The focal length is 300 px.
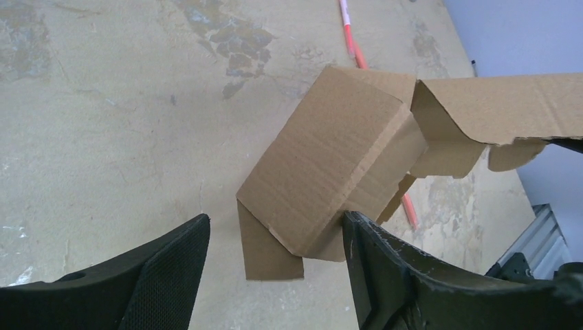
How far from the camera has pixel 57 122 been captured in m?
0.24

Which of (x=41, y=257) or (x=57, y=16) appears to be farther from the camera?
(x=57, y=16)

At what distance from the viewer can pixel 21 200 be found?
215 millimetres

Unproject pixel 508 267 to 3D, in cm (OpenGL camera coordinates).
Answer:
(36.4, -17.2, -50.1)

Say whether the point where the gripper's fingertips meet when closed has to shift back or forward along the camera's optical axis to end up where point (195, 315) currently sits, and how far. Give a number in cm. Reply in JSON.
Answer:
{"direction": "forward", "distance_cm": 10.6}

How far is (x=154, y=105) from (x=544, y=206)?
0.79 meters

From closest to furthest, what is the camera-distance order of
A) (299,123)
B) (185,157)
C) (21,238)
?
(299,123), (21,238), (185,157)

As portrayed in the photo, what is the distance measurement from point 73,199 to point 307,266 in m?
0.22

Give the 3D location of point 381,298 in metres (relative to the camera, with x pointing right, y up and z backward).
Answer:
(0.026, -0.040, -0.089)

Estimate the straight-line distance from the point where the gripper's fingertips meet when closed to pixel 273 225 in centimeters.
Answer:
0.8

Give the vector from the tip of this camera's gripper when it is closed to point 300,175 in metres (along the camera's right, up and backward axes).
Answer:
(0.010, 0.020, -0.004)

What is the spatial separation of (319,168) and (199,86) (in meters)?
0.21

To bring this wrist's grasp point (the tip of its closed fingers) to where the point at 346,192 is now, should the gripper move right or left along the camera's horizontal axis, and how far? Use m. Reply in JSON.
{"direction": "right", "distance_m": 0.032}

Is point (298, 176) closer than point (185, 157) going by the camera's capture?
Yes

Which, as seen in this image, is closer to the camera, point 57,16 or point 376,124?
point 376,124

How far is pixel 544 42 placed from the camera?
571mm

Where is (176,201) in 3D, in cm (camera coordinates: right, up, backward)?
(-10.9, -3.1, -26.9)

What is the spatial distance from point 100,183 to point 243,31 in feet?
0.75

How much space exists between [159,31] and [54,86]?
0.360ft

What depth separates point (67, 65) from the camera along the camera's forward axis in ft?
0.82

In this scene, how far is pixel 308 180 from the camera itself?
150 millimetres

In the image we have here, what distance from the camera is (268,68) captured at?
35.8 centimetres

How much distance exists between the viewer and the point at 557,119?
12.0 cm

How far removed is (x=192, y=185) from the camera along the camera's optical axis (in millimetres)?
280

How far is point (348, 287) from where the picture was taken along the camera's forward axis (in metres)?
0.34

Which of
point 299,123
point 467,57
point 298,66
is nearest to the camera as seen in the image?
point 299,123
